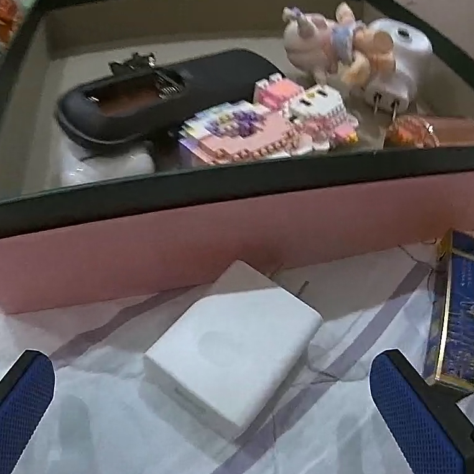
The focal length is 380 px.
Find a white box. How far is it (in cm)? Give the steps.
Location: (236, 343)
Edge pixels: (186, 312), (280, 382)
Apparent size = √((280 - 186)² + (382 - 312)²) = 117 px
Physical size ≈ 3.8 cm
Distance = focal length × physical size / apparent size = 380 × 3.8 / 117 = 12.3 cm
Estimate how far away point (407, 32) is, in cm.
19.4
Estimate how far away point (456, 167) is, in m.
0.128
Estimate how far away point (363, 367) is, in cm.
13.0
